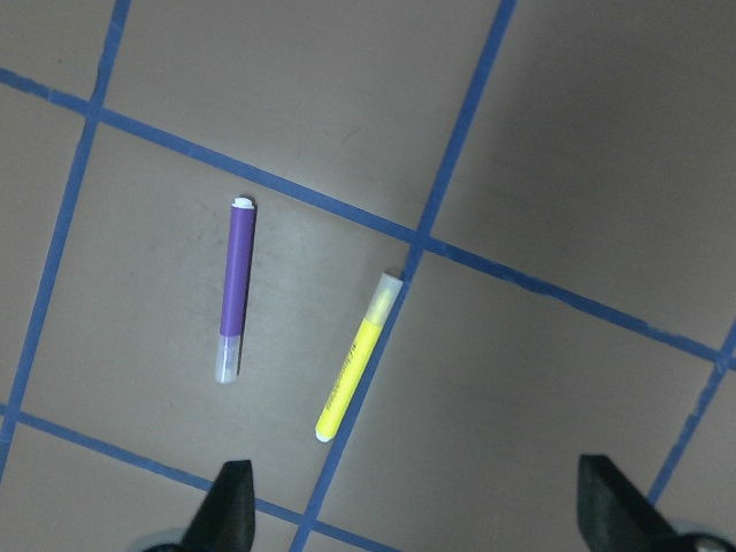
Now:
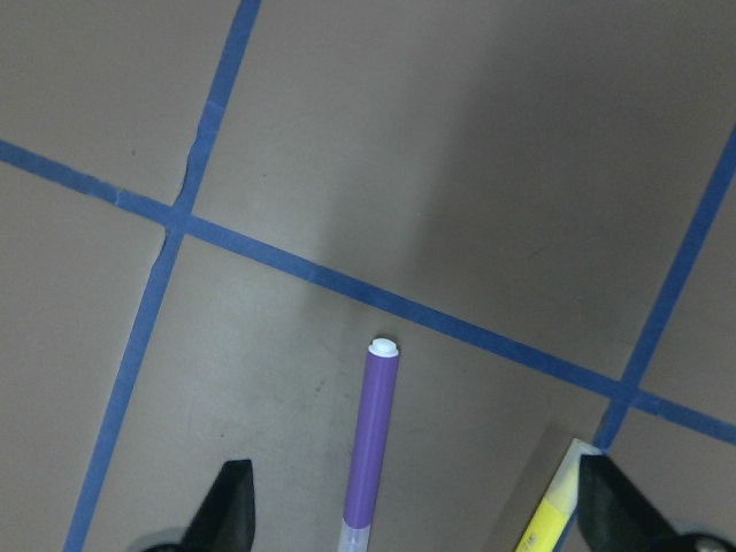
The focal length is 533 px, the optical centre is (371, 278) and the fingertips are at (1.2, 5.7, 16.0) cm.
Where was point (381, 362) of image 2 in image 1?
[240, 212]
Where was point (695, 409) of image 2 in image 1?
[471, 252]
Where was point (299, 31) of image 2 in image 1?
out of view
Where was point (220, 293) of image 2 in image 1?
[126, 166]
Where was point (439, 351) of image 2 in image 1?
[285, 208]
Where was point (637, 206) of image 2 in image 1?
[421, 97]
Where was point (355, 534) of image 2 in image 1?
[228, 341]
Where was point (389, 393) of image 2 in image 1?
[248, 236]
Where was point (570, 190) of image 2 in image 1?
[373, 86]
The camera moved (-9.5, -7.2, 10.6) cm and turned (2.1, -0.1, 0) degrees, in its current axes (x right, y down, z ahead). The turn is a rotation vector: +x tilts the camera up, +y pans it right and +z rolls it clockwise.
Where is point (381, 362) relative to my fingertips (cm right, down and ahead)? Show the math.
In image 1: (240, 212)
Lens distortion: small
Without the rotation = (240, 212) rotated by (-2.1, 0.1, 0) degrees = (241, 232)
Parallax in x = 241 - 381 = -140 px
Pixels from centre = 241 - 371 = -130 px
Depth = (focal length * move right - pixels from centre * move ahead) / parallax = (533 * (-9.5) - (-130) * 10.6) / (-140) = (-5063.5 - (-1378)) / (-140) = -3685.5 / (-140) = 26.3 cm
Right of the camera = (x - centre x) * depth / focal length = (381 - 371) * 26.3 / 533 = 0.5 cm
Down from the camera = (y - centre y) * depth / focal length = (362 - 278) * 26.3 / 533 = 4.1 cm
Offset = (right, down, depth) - fingertips = (0.5, 4.1, 26.3) - (1.2, 5.7, 16.0) = (-0.7, -1.6, 10.3) cm
Would closing now pinch that exact spot? no
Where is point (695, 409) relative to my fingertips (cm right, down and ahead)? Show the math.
In image 1: (471, 252)
Lens distortion: small
Without the rotation = (471, 252) rotated by (-2.1, 0.1, 0) degrees = (472, 272)
Parallax in x = 472 - 695 = -223 px
Pixels from centre = 472 - 371 = 101 px
Depth = (focal length * move right - pixels from centre * move ahead) / parallax = (533 * (-9.5) - 101 * 10.6) / (-223) = (-5063.5 - 1070.6) / (-223) = -6134.1 / (-223) = 27.5 cm
Right of the camera = (x - centre x) * depth / focal length = (695 - 371) * 27.5 / 533 = 16.7 cm
Down from the camera = (y - centre y) * depth / focal length = (409 - 278) * 27.5 / 533 = 6.8 cm
Offset = (right, down, depth) - fingertips = (16.7, 6.8, 27.5) - (1.2, 5.7, 16.0) = (15.5, 1.1, 11.5) cm
Would closing now pinch that exact spot? no
